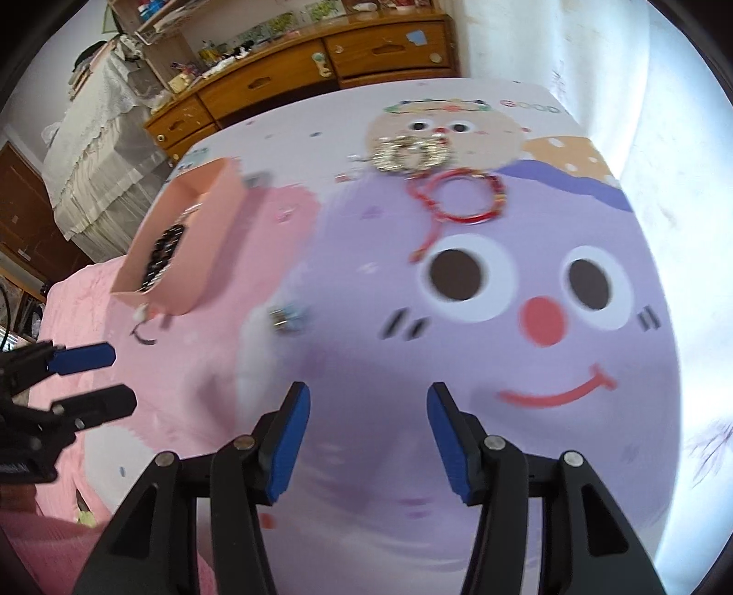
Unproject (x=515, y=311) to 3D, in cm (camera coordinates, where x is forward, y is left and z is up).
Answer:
(16.1, -9.4, -0.7)

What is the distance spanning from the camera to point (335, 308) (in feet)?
0.63

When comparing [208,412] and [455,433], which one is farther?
[208,412]

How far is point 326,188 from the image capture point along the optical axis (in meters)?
0.25

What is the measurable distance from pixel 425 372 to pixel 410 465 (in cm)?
5.6

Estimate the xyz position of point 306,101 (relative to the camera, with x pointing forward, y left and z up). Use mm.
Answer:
(377, 99, 327)

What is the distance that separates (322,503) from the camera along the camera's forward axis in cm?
13.7

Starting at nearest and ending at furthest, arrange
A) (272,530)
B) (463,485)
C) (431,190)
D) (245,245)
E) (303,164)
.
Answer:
1. (463,485)
2. (272,530)
3. (431,190)
4. (245,245)
5. (303,164)

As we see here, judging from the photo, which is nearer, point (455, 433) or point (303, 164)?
point (455, 433)

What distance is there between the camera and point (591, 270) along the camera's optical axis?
15.6 centimetres

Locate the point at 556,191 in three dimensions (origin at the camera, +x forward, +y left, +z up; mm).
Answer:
(191, -164, 94)

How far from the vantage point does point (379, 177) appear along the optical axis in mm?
241

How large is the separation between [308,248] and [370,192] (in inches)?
2.86

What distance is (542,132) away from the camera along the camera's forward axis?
228mm

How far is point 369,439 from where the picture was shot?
0.491 ft

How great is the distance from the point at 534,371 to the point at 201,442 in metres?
0.24

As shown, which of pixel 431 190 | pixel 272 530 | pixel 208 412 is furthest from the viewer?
pixel 431 190

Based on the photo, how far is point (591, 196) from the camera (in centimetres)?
18.1

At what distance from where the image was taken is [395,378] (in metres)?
0.16

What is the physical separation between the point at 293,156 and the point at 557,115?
0.34 meters

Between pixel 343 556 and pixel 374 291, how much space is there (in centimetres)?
17.9

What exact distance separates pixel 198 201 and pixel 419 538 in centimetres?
42.2
